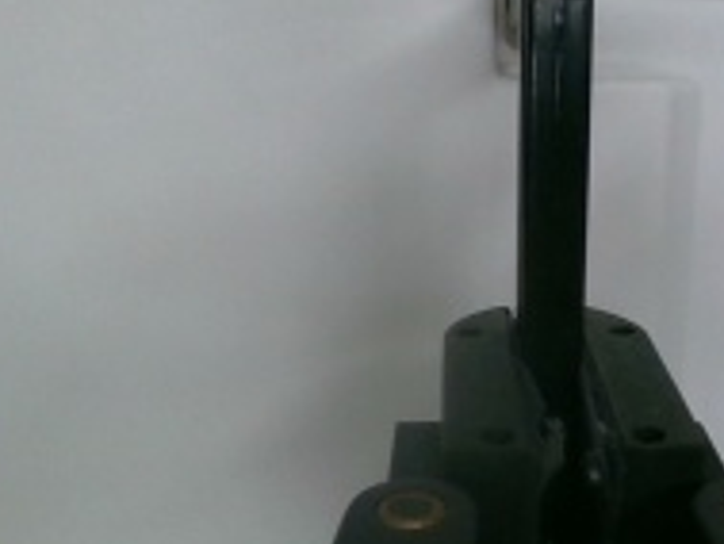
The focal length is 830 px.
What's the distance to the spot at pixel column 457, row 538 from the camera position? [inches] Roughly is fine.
It's 3 inches away.
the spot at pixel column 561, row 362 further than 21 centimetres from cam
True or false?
false
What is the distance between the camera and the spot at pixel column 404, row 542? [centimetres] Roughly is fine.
Depth: 7 centimetres.
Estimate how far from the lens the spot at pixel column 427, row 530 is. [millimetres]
Approximately 68 millimetres.
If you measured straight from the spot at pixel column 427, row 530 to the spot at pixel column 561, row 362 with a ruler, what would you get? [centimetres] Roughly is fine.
roughly 3 centimetres
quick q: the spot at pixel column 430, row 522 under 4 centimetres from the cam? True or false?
false
